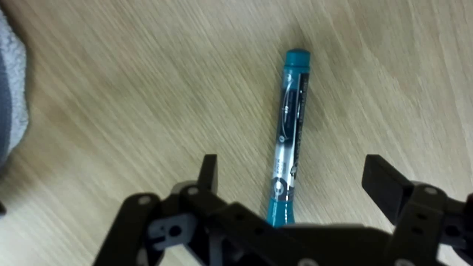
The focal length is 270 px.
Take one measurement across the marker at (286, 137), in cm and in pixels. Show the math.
Real size ≈ 1.5 cm
Edge pixels: (276, 136), (300, 139)
Apparent size = √((300 - 276)² + (139 - 136)²) = 24 px
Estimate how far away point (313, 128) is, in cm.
18.1
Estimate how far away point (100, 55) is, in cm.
16.4
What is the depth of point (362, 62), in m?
0.166
